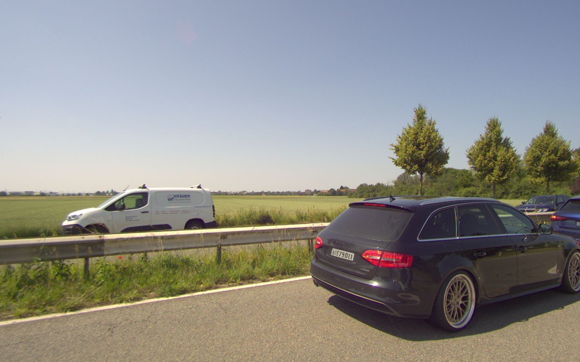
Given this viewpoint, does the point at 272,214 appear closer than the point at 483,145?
Yes

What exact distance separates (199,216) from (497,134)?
3637 centimetres

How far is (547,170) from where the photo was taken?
42.0 m

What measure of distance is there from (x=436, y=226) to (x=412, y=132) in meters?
26.8

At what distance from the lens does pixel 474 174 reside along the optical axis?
1456 inches

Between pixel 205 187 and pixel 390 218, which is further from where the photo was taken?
pixel 205 187

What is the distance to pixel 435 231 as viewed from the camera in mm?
4992

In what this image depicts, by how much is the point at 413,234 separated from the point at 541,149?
4900 centimetres

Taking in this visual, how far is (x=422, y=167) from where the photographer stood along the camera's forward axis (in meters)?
29.6

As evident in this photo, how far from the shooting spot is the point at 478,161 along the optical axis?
119 ft

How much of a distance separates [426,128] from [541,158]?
23.2 m

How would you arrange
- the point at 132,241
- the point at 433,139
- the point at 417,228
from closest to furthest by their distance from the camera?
the point at 417,228 → the point at 132,241 → the point at 433,139

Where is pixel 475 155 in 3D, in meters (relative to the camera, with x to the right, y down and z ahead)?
(20.15, -2.68, 35.88)

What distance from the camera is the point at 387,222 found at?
12.0 ft

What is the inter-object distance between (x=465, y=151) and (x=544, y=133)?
1351 cm

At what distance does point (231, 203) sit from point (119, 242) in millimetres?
7323

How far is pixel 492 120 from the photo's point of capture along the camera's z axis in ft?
120

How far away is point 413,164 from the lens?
29345 millimetres

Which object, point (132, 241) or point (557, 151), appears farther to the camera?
point (557, 151)

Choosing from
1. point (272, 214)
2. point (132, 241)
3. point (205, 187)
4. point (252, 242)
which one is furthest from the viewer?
point (272, 214)

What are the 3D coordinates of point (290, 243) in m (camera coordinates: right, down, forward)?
(0.00, 1.29, 7.05)

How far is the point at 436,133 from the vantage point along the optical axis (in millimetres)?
28735

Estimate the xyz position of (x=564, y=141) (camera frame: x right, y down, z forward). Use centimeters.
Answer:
(3427, -474, 4110)
